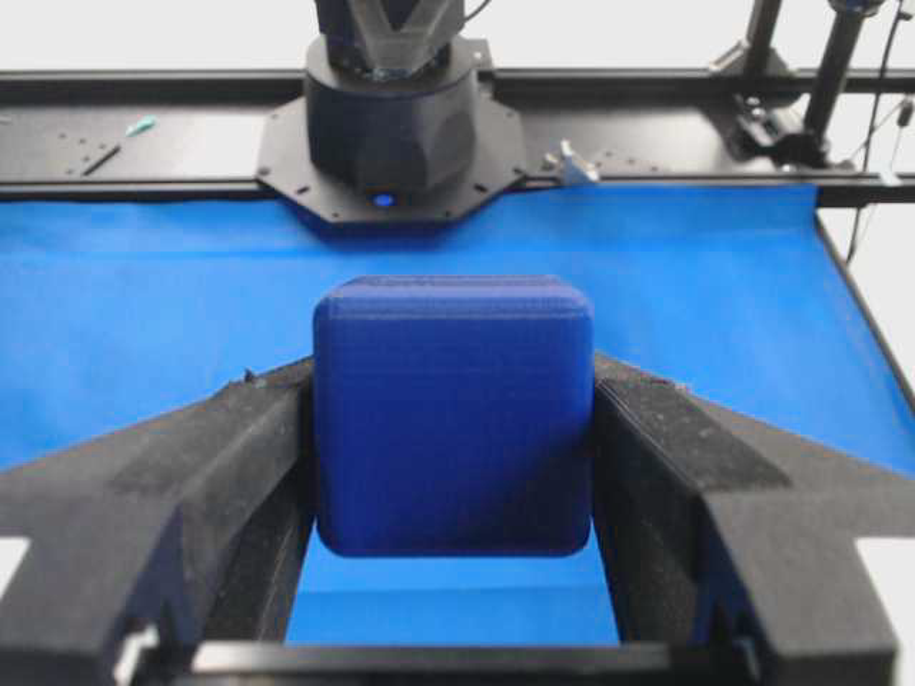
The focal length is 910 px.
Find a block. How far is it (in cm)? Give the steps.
Location: (453, 415)
Edges: (313, 416), (591, 416)
Apparent size = 591 - 313 = 278 px
Actual size ≈ 4.6 cm
Distance = focal length * actual size / apparent size = 910 * 4.6 / 278 = 15.1 cm
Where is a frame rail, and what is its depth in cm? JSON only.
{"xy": [145, 86], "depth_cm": 76.0}
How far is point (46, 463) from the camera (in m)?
0.10
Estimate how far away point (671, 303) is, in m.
0.59
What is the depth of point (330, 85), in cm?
59.1
